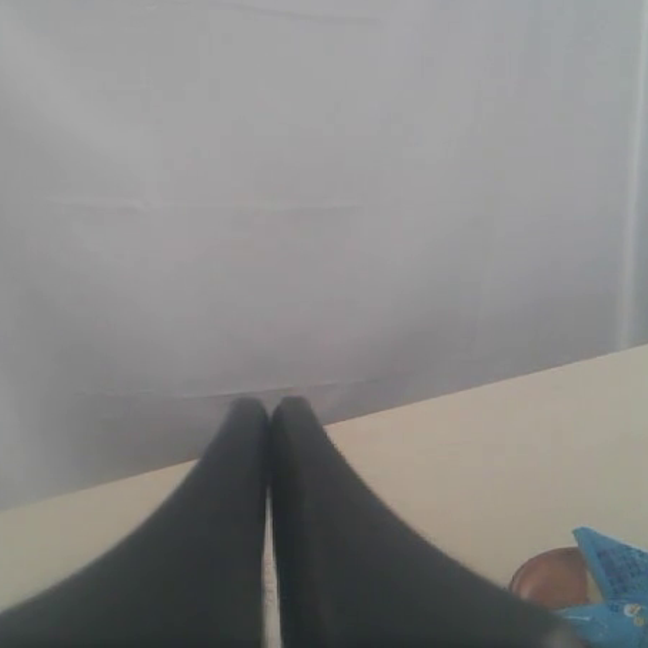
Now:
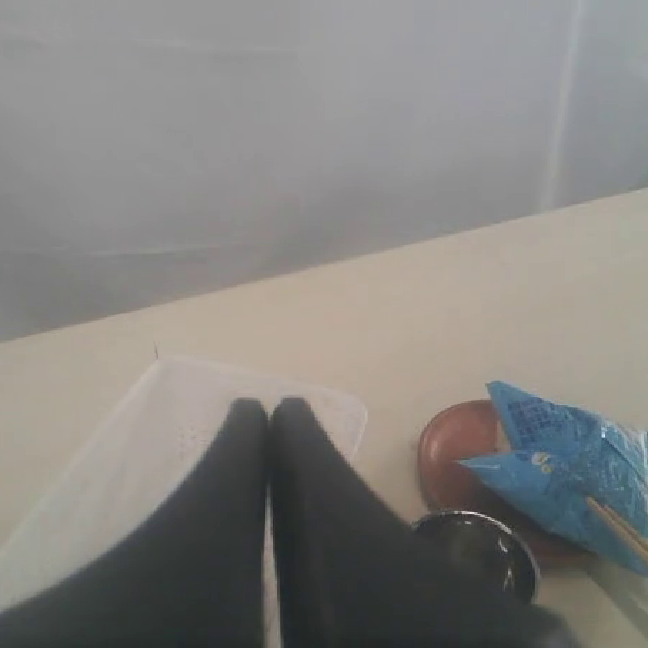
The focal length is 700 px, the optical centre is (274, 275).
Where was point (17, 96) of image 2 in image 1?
[118, 258]
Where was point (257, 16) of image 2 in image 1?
[329, 179]
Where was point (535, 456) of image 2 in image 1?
[627, 606]
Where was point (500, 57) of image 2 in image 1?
[561, 205]
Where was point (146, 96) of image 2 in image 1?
[230, 253]
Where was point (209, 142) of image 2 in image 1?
[286, 291]
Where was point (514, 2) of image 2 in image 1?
[570, 155]
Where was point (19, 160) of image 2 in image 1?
[117, 314]
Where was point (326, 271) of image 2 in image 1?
[403, 415]
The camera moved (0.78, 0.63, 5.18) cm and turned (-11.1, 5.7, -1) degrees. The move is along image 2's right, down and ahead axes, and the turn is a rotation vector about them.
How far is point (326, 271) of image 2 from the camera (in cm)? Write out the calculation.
Match in image 1: (403, 415)
Lens distortion: small
With the camera's turn undone = (403, 415) rotated by (11.1, -5.7, 1) degrees = (329, 278)
Parallax in y = 278 − 271 = 7 px, too small to triangulate
Depth by eye ≈ 75.6 cm
